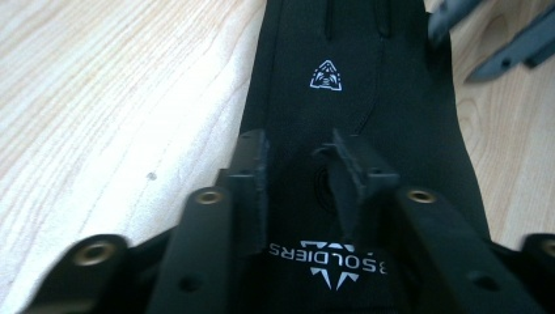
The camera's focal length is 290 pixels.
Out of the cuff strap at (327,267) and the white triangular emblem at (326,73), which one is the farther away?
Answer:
The white triangular emblem.
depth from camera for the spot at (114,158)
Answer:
About 12.8 centimetres.
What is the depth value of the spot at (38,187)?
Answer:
About 12.0 centimetres.
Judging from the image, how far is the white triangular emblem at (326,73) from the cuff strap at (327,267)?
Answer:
About 8.5 centimetres.
